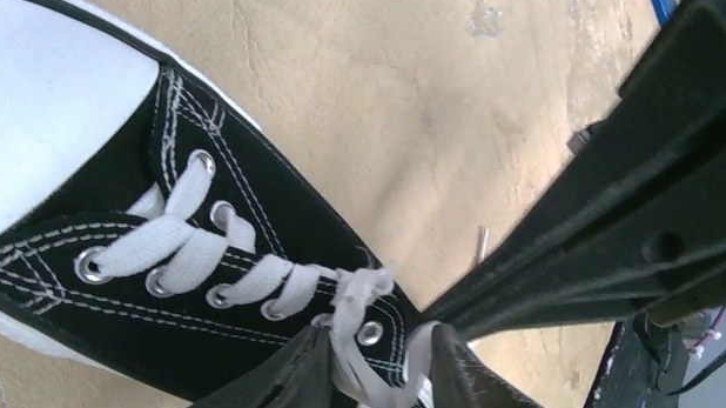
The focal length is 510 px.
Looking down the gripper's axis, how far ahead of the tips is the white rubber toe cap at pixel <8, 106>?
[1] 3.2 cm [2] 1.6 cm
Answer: [2]
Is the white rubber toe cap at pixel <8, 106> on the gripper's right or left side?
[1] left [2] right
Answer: [1]
